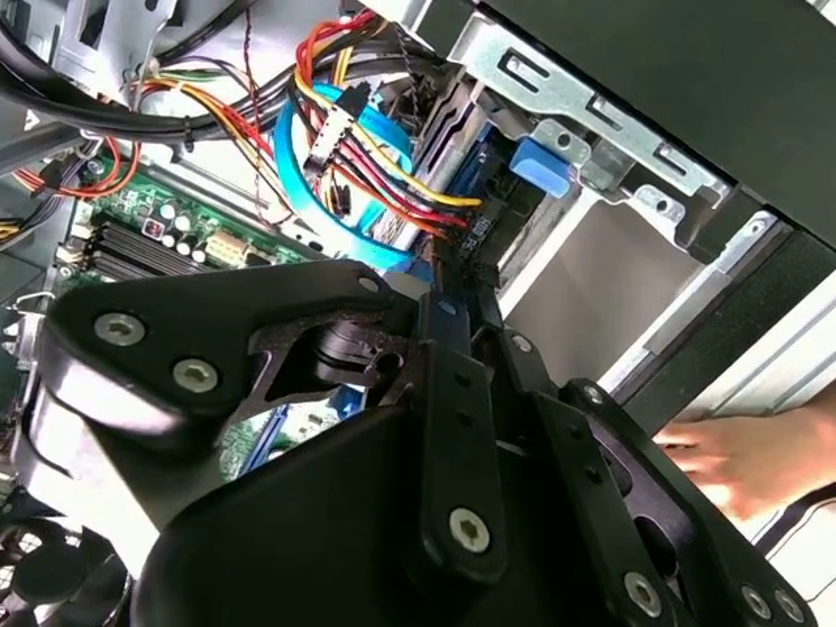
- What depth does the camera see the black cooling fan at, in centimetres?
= 30.6
